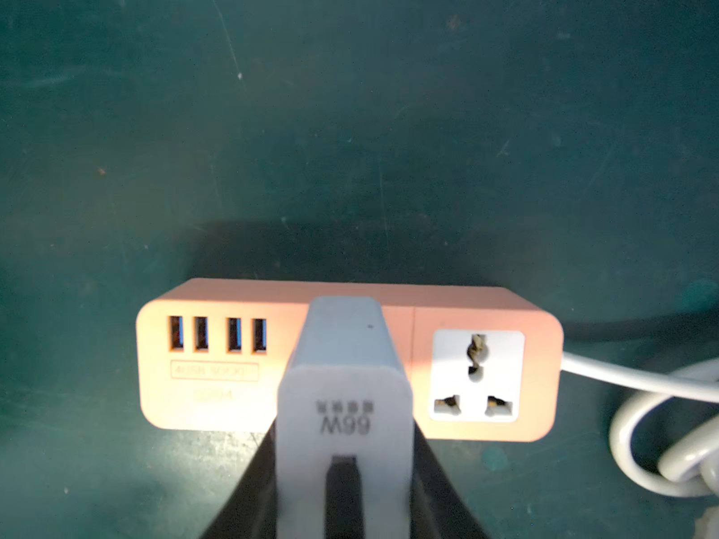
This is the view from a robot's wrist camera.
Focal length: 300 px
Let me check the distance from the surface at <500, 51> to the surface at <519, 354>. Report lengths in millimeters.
115 mm
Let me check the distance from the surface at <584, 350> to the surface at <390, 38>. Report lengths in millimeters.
158 mm
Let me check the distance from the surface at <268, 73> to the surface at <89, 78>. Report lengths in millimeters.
79 mm
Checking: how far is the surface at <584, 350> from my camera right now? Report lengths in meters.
0.152 m
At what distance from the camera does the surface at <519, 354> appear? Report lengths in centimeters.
11.6 cm
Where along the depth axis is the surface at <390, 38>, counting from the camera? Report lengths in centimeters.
12.6 cm
